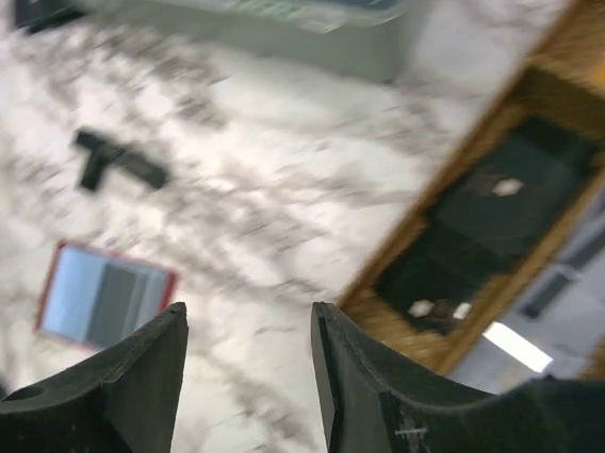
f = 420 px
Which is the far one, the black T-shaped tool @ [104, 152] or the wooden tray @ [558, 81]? the black T-shaped tool
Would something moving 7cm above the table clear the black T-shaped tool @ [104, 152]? yes
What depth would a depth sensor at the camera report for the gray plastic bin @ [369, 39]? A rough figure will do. 29cm
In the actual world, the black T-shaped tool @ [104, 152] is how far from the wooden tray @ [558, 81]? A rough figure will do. 39cm
